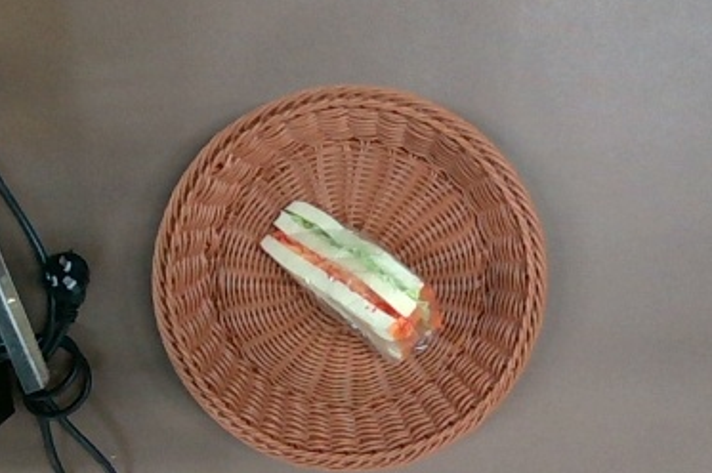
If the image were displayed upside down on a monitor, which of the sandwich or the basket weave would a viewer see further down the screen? The basket weave.
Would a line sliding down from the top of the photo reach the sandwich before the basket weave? No.
